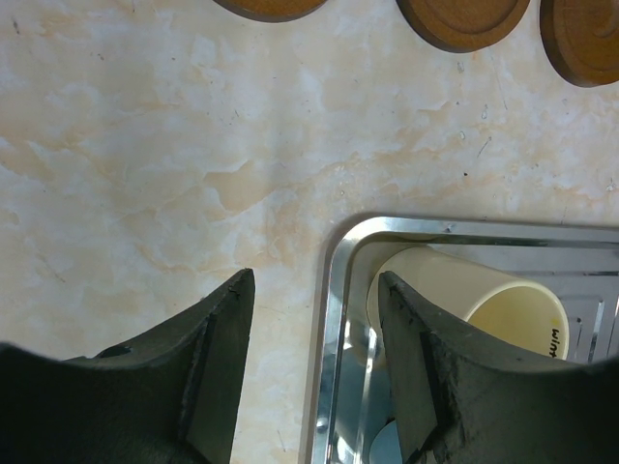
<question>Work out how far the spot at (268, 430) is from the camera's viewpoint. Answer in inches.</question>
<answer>10.6 in</answer>
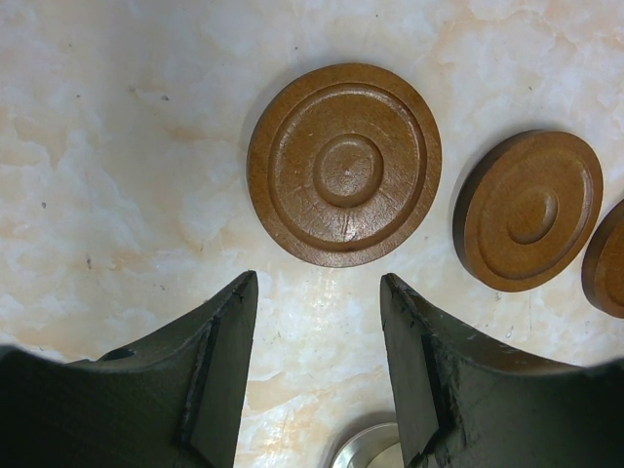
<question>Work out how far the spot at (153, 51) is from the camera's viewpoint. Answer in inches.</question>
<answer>6.7 in</answer>
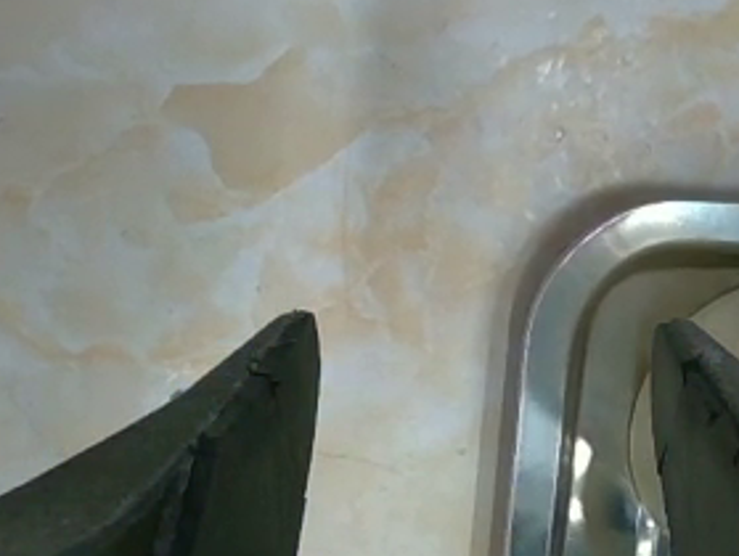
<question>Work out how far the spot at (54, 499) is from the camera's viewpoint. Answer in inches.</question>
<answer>3.5 in</answer>
